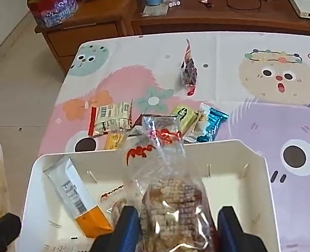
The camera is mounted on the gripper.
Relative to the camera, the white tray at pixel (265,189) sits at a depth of 27 cm.
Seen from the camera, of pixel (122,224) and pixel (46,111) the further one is pixel (46,111).
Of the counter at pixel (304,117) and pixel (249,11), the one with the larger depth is pixel (249,11).
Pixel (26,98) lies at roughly 161 cm from the camera.
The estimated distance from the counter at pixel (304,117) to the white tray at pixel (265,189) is 21 cm.
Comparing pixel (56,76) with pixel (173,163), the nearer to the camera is pixel (173,163).
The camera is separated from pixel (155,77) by 52 cm.
